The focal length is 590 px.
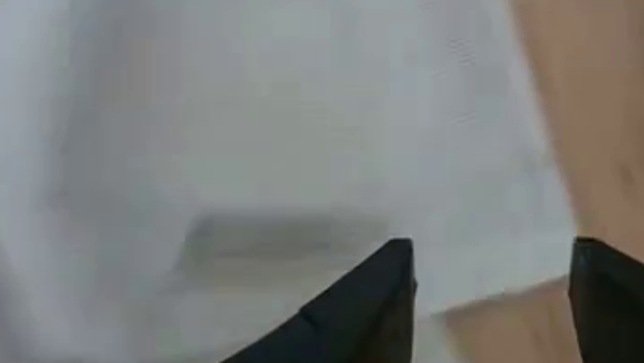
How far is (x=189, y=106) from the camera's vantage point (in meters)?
0.165

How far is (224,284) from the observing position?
0.158 meters

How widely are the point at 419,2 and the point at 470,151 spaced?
1.86 inches

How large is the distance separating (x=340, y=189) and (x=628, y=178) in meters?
0.078

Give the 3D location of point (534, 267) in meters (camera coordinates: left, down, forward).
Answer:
(-0.056, 0.023, 0.148)

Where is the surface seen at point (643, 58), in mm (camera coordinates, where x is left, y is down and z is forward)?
(-90, -35, 152)

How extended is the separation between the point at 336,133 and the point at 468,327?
0.063m

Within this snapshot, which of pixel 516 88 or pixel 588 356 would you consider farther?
pixel 516 88

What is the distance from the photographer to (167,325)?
6.10 inches

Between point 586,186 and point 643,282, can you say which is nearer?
point 643,282

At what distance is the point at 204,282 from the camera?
15.8 cm

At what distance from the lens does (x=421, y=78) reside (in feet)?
0.538

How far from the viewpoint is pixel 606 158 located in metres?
0.149

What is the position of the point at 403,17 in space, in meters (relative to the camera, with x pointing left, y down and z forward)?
(-0.024, -0.048, 0.169)

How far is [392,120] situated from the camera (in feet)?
0.532

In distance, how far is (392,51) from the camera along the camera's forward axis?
0.547 ft

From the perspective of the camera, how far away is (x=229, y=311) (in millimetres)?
156

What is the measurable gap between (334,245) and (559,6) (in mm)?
94

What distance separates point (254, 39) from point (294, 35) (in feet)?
0.036

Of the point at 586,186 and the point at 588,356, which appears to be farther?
the point at 586,186

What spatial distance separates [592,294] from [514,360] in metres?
0.066
